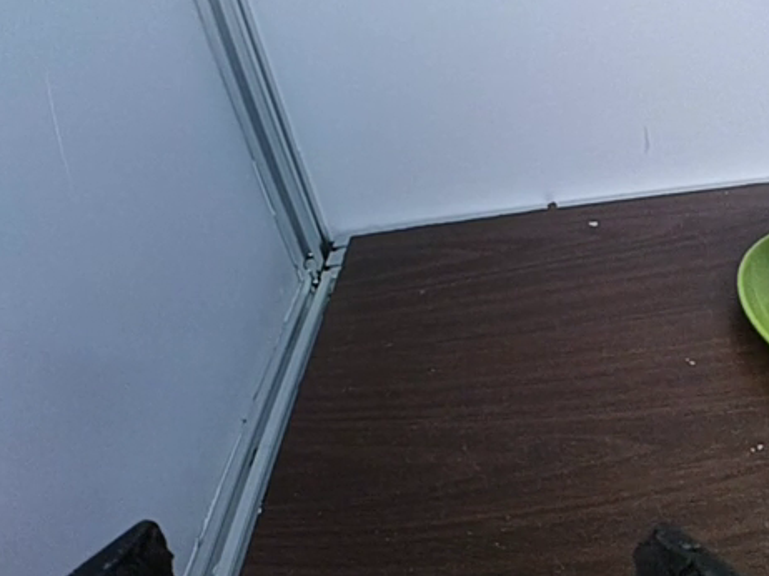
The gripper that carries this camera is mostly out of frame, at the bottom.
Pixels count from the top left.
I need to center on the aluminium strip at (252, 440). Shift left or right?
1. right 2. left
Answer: 2.
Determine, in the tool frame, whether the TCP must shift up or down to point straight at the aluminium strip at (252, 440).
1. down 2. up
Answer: 1.
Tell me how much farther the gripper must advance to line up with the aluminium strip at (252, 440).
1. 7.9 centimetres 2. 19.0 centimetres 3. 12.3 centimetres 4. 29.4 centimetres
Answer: 2.
